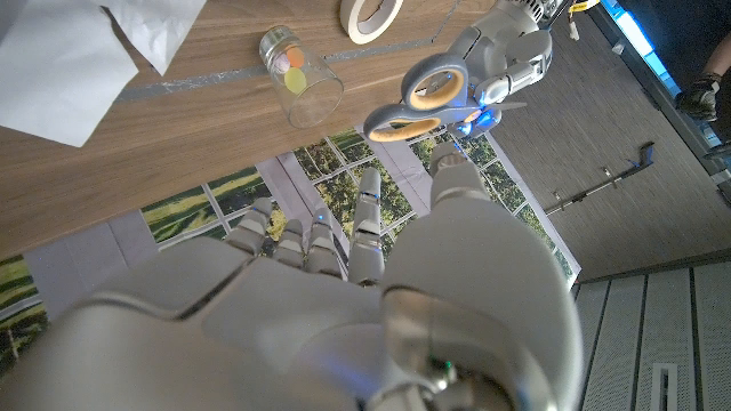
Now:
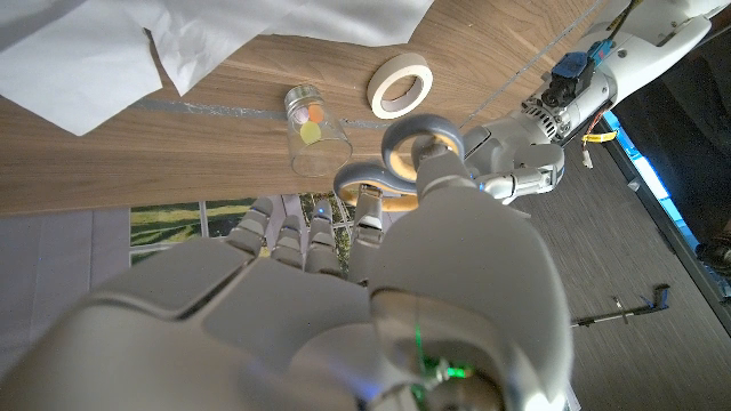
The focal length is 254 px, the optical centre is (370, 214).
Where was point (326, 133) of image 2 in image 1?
[311, 76]
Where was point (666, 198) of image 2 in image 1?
[650, 52]
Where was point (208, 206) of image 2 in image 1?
[211, 186]
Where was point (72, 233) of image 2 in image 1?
[99, 247]
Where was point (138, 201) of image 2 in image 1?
[145, 200]
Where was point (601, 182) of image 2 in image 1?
[584, 53]
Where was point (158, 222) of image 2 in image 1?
[171, 214]
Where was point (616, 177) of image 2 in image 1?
[599, 44]
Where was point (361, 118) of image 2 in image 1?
[340, 49]
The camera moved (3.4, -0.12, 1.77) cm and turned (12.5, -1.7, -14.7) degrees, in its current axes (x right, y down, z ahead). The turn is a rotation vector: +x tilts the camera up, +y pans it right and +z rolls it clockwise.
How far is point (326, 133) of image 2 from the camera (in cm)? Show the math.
In image 1: (311, 76)
Lens distortion: small, but non-square pixels can throw off triangulation
Depth: about 34.8 cm
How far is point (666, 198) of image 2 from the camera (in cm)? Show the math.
In image 1: (650, 52)
Lens distortion: small, but non-square pixels can throw off triangulation
Depth: about 137.5 cm
